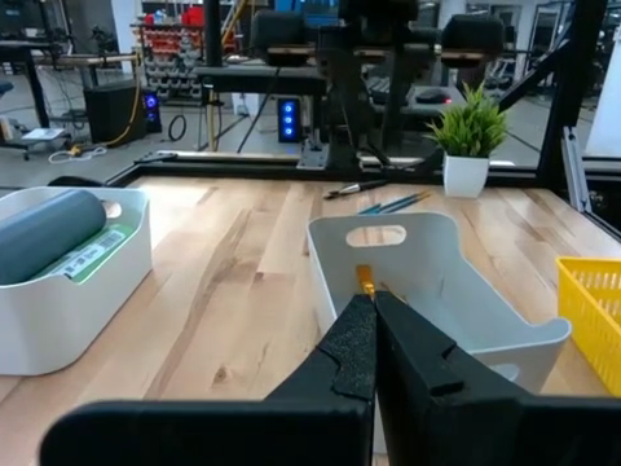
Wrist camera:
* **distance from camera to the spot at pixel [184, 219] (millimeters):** 580
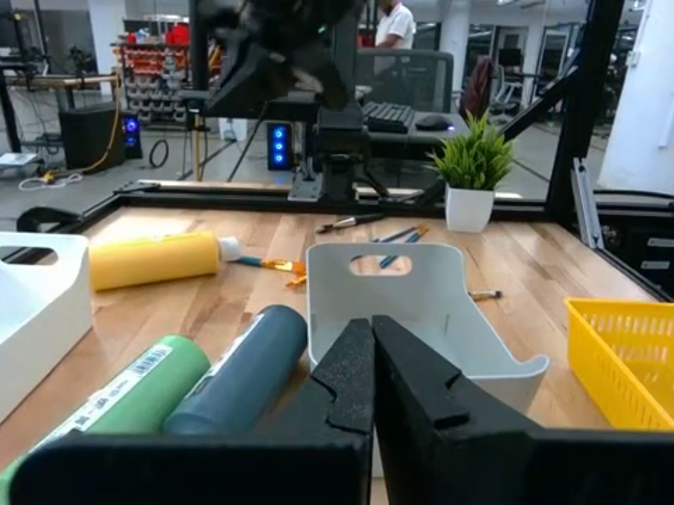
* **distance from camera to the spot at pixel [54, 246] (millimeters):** 393
